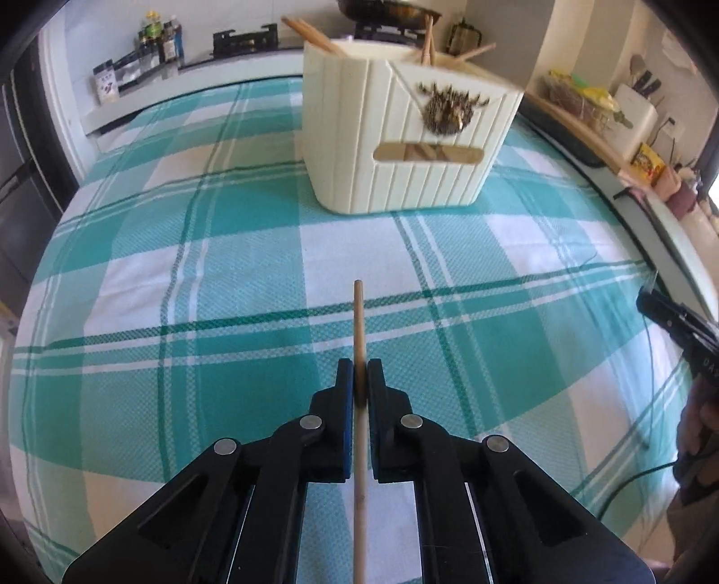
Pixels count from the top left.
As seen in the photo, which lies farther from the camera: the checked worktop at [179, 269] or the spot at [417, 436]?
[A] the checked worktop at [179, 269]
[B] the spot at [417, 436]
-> [A] the checked worktop at [179, 269]
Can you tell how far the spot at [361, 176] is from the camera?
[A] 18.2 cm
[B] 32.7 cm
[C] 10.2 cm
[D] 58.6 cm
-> [A] 18.2 cm
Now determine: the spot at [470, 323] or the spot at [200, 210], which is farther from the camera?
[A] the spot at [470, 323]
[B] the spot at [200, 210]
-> [B] the spot at [200, 210]
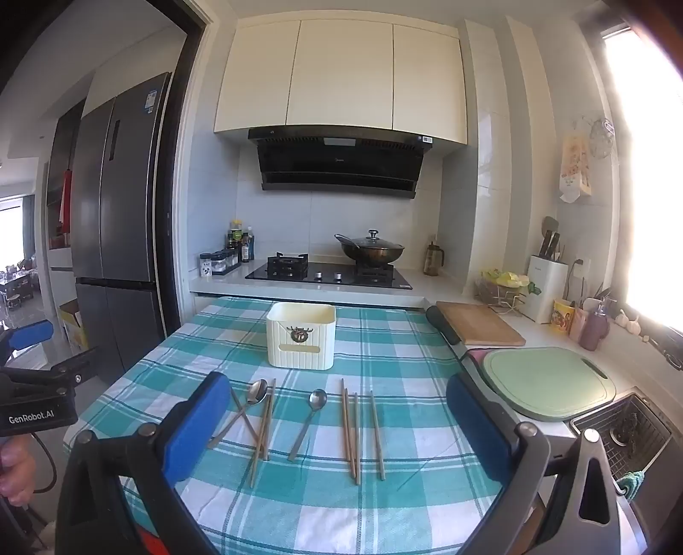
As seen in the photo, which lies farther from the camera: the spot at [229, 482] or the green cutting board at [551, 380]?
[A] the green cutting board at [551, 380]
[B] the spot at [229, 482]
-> [A] the green cutting board at [551, 380]
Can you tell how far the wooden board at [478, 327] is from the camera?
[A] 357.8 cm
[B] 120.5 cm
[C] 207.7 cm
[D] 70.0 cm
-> [D] 70.0 cm
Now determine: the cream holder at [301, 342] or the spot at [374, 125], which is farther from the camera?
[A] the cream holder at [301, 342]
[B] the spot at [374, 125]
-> [B] the spot at [374, 125]
